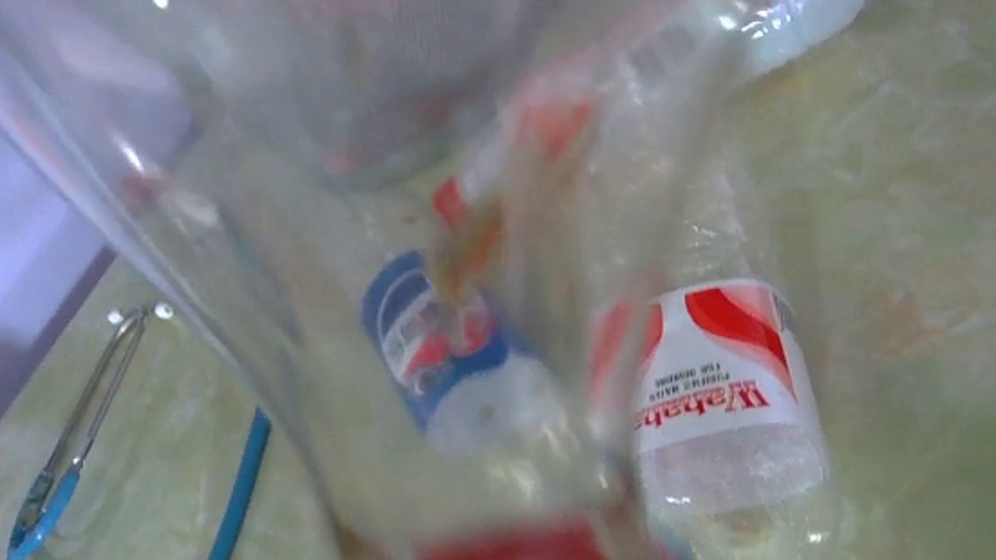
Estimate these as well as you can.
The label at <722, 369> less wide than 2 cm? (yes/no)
No
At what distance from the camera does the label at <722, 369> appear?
19.3 cm
